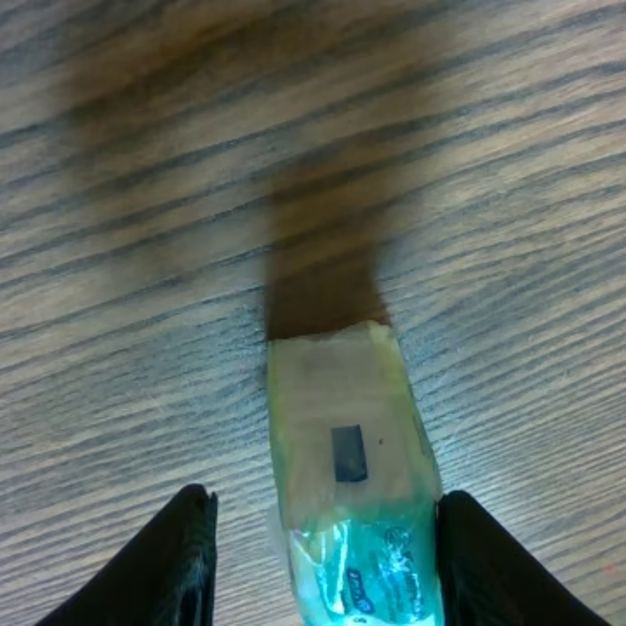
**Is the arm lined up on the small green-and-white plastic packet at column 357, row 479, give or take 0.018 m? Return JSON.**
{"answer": true}

